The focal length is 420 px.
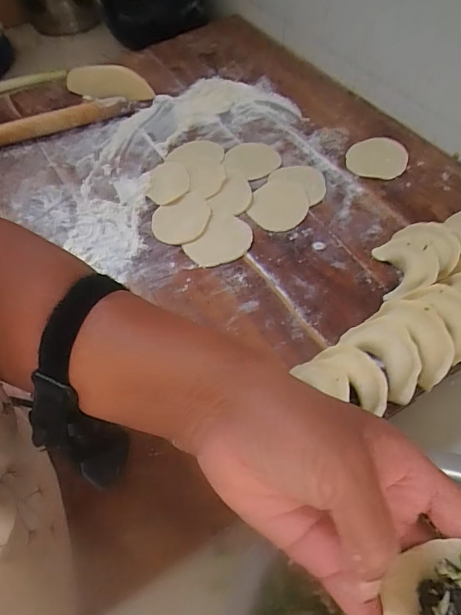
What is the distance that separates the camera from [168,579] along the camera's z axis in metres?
0.326

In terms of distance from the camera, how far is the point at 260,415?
0.574ft

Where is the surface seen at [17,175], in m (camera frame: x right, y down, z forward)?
(-0.285, -0.176, 0.559)

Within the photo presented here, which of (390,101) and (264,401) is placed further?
(390,101)

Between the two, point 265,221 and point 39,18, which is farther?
point 39,18

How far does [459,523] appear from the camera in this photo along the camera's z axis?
17.5cm

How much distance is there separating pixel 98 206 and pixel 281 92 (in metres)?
0.355

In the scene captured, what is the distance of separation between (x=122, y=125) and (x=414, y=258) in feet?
1.476

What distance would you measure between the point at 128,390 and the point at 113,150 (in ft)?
1.540

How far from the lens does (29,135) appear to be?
1.966 feet

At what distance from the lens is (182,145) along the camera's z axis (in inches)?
22.65

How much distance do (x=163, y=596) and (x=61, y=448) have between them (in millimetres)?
179

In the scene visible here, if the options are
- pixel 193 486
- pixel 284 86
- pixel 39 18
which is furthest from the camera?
pixel 39 18

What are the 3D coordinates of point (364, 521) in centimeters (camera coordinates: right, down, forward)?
(4.9, 7.8, 15.3)

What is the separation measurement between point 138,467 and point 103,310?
0.176m

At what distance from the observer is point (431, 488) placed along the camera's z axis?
0.178 m

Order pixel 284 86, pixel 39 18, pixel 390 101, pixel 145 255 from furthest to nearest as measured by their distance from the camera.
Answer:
1. pixel 39 18
2. pixel 284 86
3. pixel 390 101
4. pixel 145 255

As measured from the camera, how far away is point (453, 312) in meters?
0.369

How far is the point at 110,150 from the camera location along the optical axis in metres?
0.574

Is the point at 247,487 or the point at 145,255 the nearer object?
the point at 247,487

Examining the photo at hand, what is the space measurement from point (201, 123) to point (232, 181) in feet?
0.501

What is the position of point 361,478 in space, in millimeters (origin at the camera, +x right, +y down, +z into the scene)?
(49, 64, 157)

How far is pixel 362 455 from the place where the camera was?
0.528ft
